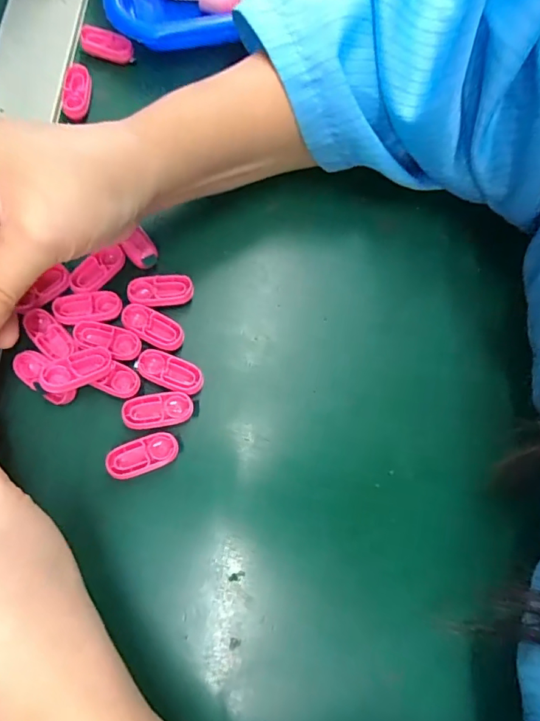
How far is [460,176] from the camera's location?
10.22 inches

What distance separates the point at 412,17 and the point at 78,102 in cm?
18.8

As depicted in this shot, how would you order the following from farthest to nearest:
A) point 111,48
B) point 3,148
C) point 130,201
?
1. point 111,48
2. point 130,201
3. point 3,148

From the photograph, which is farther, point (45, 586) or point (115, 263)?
point (115, 263)

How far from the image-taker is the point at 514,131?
0.234 metres

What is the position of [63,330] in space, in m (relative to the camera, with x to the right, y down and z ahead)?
(-0.107, -0.015, 0.228)

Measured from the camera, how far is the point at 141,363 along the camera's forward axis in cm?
22.9

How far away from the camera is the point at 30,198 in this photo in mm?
166

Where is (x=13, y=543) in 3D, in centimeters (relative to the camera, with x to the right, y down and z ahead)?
(-8.0, 5.7, 13.4)

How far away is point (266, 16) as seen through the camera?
0.230 m

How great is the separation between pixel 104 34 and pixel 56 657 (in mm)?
341

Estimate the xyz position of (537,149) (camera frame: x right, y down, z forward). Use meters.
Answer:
(0.125, -0.100, 0.235)

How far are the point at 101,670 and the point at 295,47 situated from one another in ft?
0.862

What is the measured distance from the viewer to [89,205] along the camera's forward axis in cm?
17.6

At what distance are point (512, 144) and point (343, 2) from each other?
0.344ft

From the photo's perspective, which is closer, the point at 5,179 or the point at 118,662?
the point at 118,662

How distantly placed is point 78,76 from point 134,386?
20.2 cm

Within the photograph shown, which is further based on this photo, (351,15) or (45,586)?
(351,15)

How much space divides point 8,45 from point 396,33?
25.3 cm

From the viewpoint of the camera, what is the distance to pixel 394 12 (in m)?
0.224

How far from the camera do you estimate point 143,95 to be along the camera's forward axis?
30.5 centimetres

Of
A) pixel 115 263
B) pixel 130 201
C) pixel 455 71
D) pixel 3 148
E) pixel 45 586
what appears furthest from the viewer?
pixel 115 263

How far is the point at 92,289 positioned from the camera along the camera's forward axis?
23.7cm
